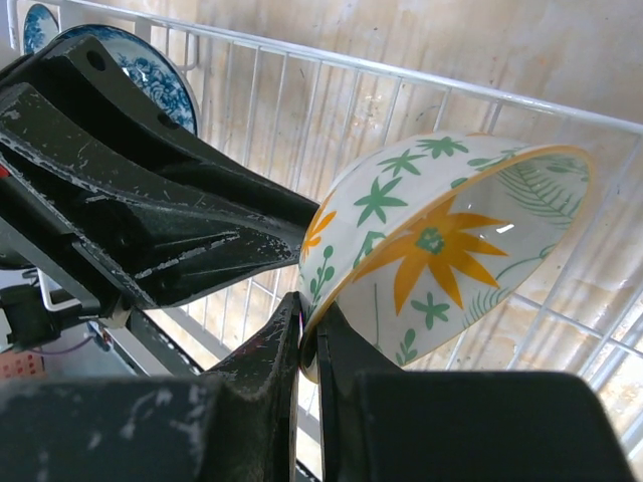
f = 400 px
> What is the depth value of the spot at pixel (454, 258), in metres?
approximately 0.182 m
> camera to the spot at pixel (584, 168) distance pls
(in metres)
approximately 0.133 m
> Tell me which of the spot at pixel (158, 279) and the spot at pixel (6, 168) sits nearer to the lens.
the spot at pixel (6, 168)
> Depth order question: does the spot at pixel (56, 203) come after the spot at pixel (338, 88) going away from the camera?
no
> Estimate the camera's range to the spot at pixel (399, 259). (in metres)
approximately 0.180 m
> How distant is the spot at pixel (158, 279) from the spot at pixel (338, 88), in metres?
approximately 0.181 m
